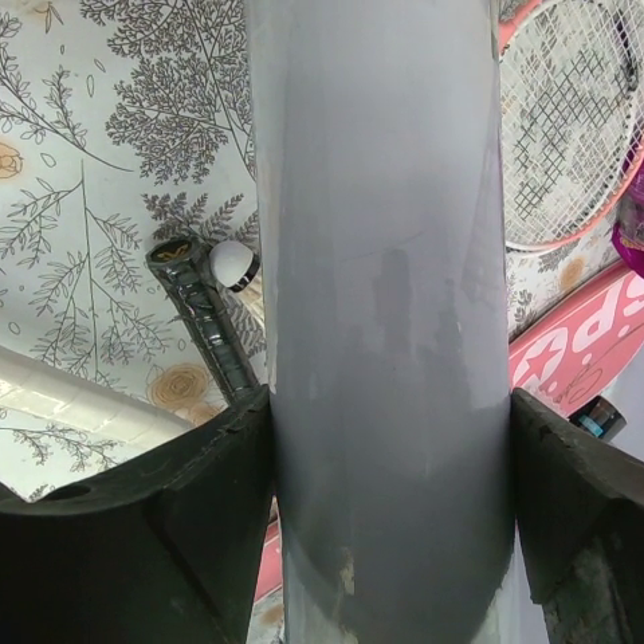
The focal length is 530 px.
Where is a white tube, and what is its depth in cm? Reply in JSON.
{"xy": [4, 379], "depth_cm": 23.4}
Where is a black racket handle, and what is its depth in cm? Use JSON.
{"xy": [177, 262], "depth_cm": 27.4}
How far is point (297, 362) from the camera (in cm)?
11.2
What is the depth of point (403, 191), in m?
0.104
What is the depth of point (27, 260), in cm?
25.4
